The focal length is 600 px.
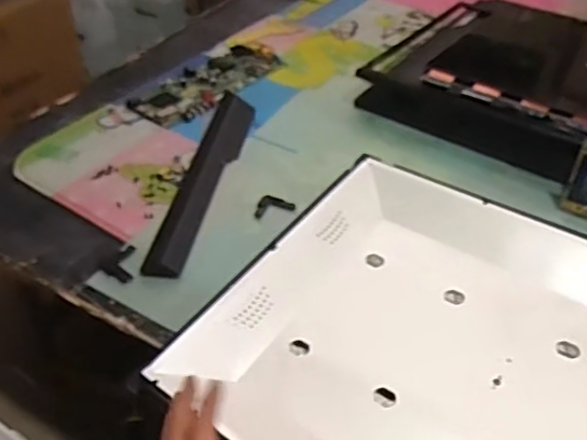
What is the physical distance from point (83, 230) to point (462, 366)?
1.506 feet

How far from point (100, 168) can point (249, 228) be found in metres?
0.23

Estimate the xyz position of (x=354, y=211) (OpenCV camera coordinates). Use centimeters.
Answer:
(7.2, -1.0, 72.5)

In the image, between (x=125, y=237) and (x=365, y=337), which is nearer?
(x=365, y=337)

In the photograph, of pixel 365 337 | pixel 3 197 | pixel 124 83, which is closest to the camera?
pixel 365 337

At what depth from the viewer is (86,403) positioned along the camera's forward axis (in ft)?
2.62

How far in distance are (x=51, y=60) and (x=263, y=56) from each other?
1.525ft

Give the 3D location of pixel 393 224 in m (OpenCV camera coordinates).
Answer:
(0.117, 0.006, 0.720)

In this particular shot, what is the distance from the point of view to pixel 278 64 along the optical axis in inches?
41.22

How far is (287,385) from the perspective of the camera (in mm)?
565

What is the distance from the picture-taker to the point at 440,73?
897 mm

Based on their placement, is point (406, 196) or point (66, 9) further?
point (66, 9)

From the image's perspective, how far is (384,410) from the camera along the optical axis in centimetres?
55.3

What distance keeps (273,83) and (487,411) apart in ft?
2.08

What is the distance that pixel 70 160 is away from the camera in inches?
32.20

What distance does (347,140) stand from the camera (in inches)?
34.95

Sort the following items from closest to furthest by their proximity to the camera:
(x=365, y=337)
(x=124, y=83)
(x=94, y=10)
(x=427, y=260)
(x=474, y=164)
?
(x=365, y=337) → (x=427, y=260) → (x=474, y=164) → (x=124, y=83) → (x=94, y=10)

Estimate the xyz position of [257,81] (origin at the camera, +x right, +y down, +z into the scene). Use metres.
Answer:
(-0.060, -0.230, 0.999)

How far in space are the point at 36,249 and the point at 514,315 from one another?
54.0cm

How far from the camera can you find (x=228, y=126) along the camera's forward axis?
2.927 ft

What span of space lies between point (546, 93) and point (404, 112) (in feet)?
4.21

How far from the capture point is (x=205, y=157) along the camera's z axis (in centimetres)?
82.6

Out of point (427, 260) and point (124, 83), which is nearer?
point (427, 260)
